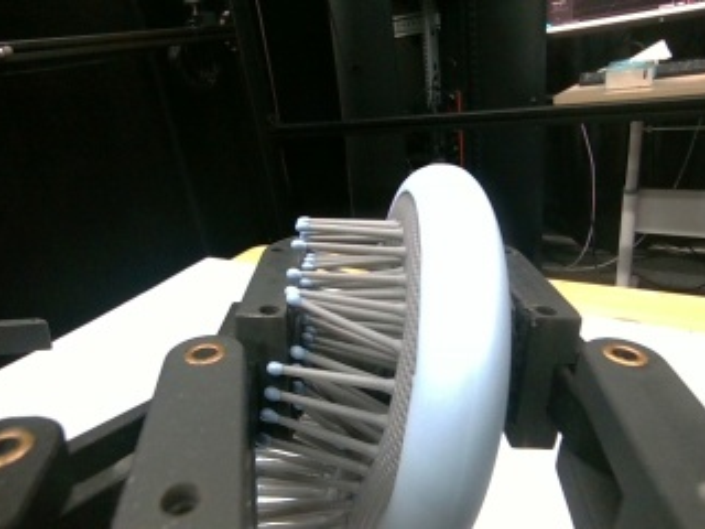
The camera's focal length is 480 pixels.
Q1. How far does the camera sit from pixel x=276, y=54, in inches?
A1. 58.8 inches

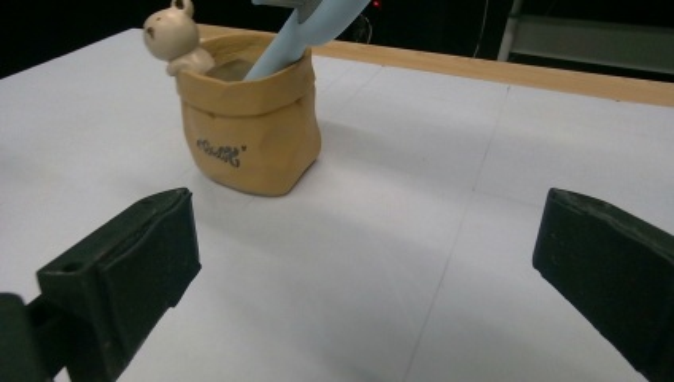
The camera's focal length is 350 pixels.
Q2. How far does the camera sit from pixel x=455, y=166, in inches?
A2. 8.9 inches

